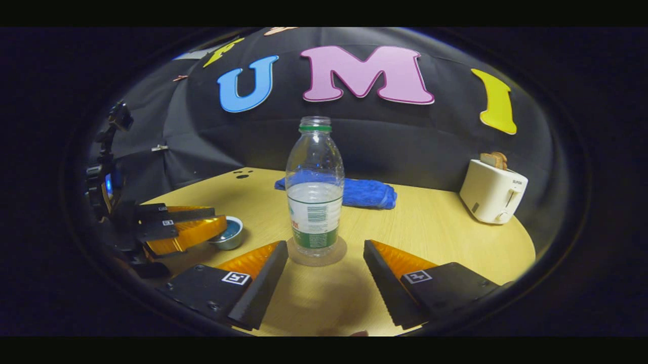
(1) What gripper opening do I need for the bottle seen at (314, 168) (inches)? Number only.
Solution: 2.5
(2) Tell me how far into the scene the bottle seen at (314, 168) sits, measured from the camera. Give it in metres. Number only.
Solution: 0.151
